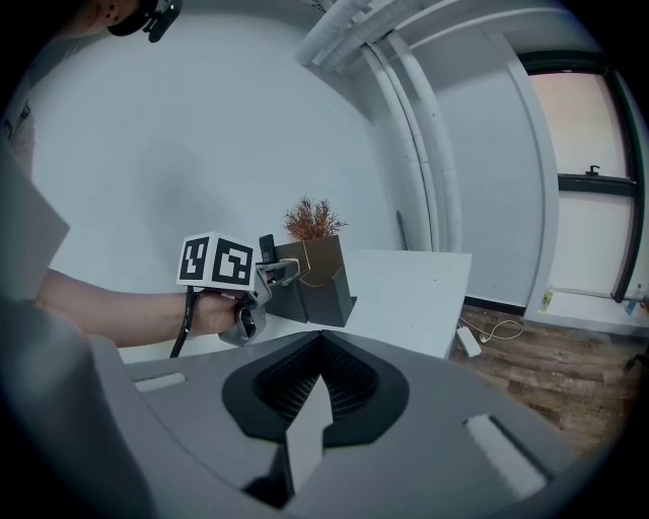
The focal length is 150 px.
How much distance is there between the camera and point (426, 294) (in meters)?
0.279

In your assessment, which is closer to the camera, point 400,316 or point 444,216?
point 400,316

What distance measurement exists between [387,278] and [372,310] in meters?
0.131

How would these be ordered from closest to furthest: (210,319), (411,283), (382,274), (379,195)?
(210,319) < (411,283) < (382,274) < (379,195)

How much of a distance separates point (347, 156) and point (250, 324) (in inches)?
39.07

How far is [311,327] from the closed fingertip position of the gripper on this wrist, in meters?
0.217

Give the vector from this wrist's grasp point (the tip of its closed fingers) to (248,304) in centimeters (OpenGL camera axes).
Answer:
(-10.2, -1.6, -9.9)

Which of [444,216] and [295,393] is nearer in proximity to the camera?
[295,393]

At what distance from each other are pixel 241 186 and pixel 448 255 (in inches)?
30.29

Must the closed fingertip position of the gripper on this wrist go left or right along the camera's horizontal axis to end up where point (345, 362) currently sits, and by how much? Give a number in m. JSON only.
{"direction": "right", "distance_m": 0.019}

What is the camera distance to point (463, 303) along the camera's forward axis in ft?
0.737

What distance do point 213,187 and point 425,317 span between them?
0.743 metres

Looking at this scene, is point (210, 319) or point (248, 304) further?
point (248, 304)

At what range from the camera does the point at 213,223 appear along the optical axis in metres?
0.494

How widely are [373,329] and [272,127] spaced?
2.851 feet

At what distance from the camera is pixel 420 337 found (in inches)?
7.84

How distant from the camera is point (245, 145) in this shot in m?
0.520

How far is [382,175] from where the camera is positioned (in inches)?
41.29

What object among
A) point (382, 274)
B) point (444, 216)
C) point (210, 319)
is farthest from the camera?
point (444, 216)

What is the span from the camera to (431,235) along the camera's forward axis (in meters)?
0.859

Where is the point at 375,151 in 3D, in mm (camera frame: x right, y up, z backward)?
(396, 802, -992)

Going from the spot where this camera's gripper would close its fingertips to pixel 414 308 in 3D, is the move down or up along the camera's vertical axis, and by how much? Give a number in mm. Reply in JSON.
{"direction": "down", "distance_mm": 45}

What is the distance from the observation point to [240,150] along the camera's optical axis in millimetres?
513

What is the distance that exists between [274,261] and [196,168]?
0.495 meters

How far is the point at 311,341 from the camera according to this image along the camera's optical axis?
0.093 meters

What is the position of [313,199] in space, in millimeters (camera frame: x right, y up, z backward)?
(-47, 289, -732)

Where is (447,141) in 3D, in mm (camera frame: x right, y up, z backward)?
(646, 604, -548)
